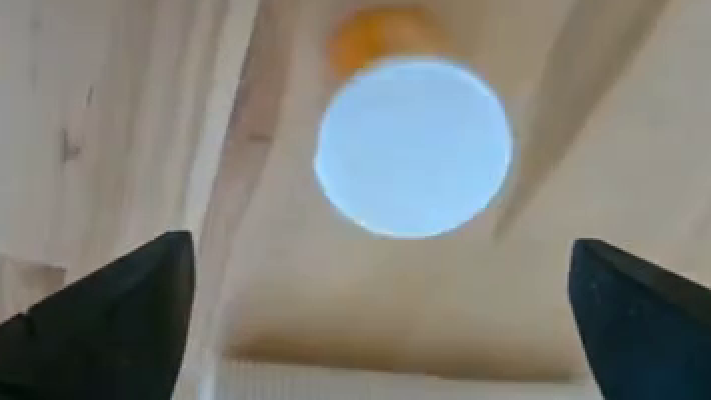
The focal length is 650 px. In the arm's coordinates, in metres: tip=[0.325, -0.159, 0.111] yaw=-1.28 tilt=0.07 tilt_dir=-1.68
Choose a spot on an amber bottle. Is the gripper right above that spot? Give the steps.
Amber bottle: pixel (412, 143)
Going straight down, the gripper lands at: (365, 168)
Gap right in the picture ≈ 0.011 m
Gap up in the picture ≈ 0.006 m
Picture right, in the arm's axes = (cos(yaw), sin(yaw)) = (cos(-1.28), sin(-1.28)) = (0.287, -0.958)
Picture up, in the arm's axes = (-sin(yaw), cos(yaw)) = (0.958, 0.287)
Move = gap right × picture right + gap up × picture up = 0.011 × (0.287, -0.958) + 0.006 × (0.958, 0.287) = (0.009, -0.009) m
Target = tip + move = (0.325, -0.159) + (0.009, -0.009) = (0.334, -0.168) m
Length of the move = √(0.009² + (-0.009)²) = 0.013 m
Lined up (within 0.02 m)? 0.013 < 0.02, so yes
